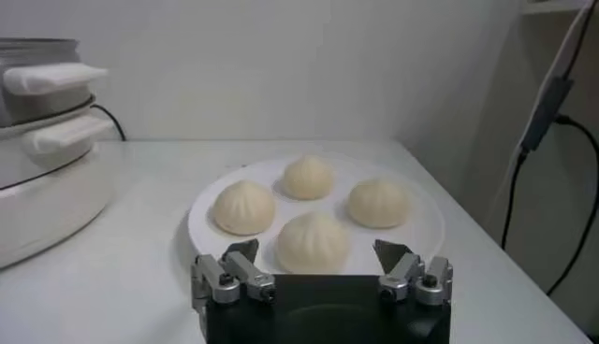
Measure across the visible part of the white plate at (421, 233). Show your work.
True size ≈ 31.0 cm
Edges: (190, 212), (442, 217)
Apparent size = √((442 − 190)² + (217 − 212)²) = 252 px
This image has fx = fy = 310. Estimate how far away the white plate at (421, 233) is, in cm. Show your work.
Depth = focal length × true size / apparent size = 310 × 31.0 / 252 = 38.1 cm
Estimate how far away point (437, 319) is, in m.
0.132
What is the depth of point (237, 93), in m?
0.649
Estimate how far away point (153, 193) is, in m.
0.473
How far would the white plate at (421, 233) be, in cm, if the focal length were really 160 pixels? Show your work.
Depth = focal length × true size / apparent size = 160 × 31.0 / 252 = 19.7 cm
